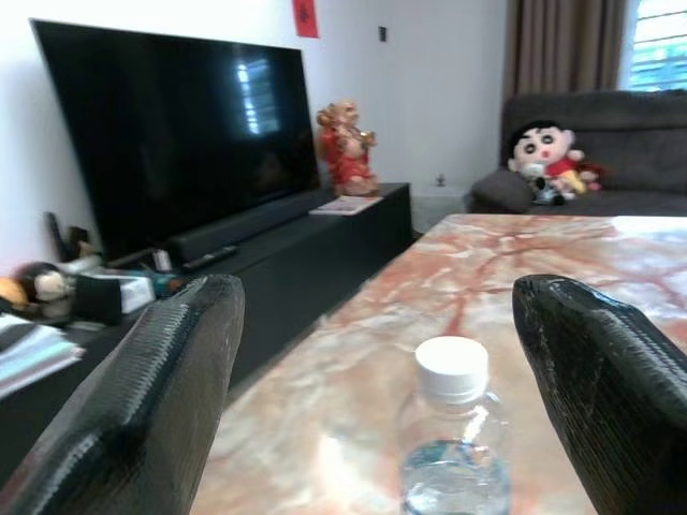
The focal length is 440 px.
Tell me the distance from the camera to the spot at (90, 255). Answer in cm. 114.6
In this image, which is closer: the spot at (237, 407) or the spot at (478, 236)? spot at (237, 407)
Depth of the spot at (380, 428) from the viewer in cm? 33.4
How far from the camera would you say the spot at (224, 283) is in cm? 8.7
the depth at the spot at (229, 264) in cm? 119.3
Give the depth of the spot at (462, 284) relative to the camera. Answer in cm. 55.5
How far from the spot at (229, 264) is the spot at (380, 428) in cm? 93.4
